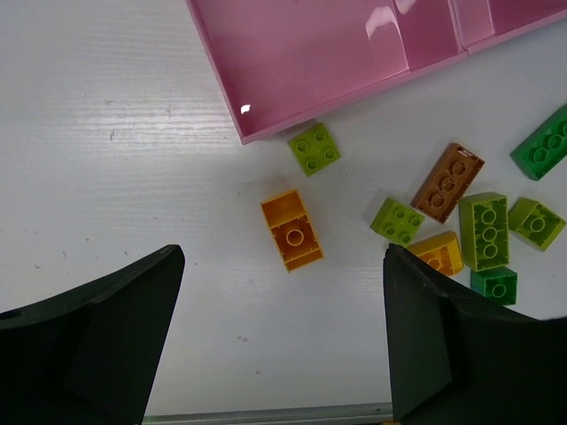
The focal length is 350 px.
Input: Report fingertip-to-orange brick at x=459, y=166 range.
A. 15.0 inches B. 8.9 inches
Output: B
